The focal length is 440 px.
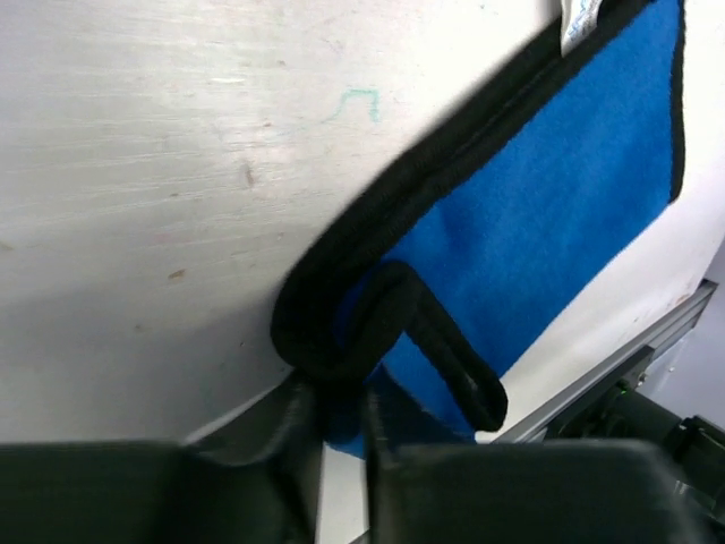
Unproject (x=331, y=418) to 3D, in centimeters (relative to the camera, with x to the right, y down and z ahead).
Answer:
(-1.1, 4.1, 12.6)

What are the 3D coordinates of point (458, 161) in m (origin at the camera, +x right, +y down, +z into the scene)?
(0.028, -0.037, 0.142)

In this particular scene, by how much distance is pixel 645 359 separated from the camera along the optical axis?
0.47m

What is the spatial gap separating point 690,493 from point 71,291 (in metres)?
0.45

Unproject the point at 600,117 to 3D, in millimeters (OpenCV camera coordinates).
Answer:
(97, -67, 184)

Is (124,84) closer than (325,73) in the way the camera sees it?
Yes

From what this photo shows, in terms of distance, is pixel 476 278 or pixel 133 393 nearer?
pixel 133 393

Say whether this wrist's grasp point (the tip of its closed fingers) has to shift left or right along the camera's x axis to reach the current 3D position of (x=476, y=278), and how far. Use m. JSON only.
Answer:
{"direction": "right", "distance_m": 0.050}

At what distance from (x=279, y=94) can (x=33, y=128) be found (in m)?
0.05

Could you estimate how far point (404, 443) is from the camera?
0.230 feet

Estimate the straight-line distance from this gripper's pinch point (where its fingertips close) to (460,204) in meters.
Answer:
0.06

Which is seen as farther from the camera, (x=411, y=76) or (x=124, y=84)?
(x=411, y=76)

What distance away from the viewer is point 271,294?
12.8 cm

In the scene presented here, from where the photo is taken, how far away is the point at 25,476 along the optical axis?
3.2 cm

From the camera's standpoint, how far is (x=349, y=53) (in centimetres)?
10.9

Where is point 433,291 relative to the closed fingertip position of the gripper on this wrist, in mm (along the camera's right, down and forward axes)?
(31, -19, 11)

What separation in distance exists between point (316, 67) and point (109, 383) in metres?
0.09

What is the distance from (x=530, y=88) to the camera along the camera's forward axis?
0.498 feet

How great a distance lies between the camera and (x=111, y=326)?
0.10 m

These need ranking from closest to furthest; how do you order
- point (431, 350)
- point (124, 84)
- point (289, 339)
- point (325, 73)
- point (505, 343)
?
1. point (124, 84)
2. point (325, 73)
3. point (289, 339)
4. point (431, 350)
5. point (505, 343)

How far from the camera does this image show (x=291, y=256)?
126 mm

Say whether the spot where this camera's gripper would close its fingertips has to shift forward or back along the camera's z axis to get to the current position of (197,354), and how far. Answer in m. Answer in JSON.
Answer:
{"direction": "back", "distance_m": 0.027}

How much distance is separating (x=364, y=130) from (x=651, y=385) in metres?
0.73

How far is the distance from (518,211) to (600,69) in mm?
64

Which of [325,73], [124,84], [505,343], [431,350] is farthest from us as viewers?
[505,343]

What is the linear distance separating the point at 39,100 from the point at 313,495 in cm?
9.6

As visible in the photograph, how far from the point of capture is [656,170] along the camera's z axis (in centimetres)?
24.3
